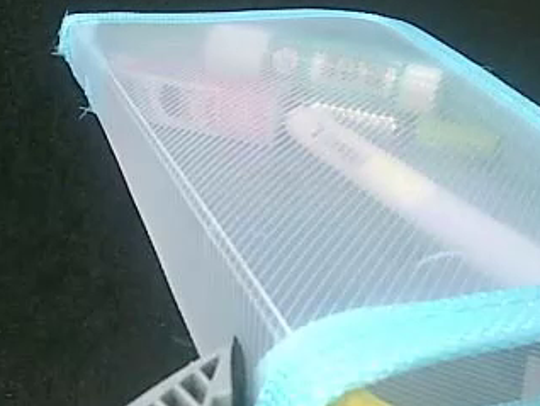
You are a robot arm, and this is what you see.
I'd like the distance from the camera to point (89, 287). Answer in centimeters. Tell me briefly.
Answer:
The distance from the camera to point (89, 287) is 30.5 cm.
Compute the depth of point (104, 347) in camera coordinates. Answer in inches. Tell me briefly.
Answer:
The depth of point (104, 347) is 11.4 in.
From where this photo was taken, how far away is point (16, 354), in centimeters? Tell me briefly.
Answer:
Point (16, 354) lies at roughly 29.1 cm from the camera.
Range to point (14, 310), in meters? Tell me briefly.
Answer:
In this image, the depth of point (14, 310) is roughly 0.302 m.
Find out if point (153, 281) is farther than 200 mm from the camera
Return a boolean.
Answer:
true
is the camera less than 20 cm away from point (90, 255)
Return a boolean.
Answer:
false
